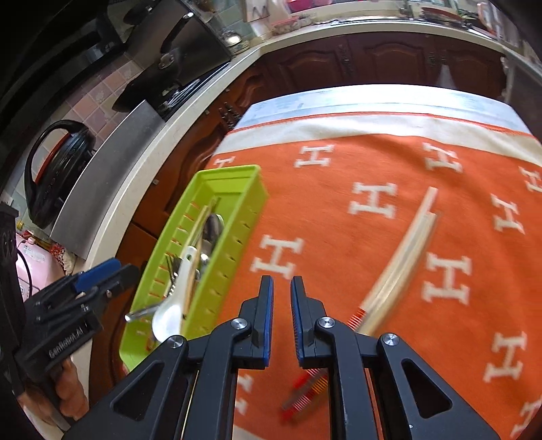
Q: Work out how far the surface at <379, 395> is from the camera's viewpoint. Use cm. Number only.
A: 5
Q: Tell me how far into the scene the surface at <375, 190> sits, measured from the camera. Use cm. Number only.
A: 21
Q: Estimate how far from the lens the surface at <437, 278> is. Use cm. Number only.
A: 14
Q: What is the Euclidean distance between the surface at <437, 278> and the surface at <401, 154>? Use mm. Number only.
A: 153
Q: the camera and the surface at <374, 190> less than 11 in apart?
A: Yes.
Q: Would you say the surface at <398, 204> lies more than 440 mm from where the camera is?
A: No.
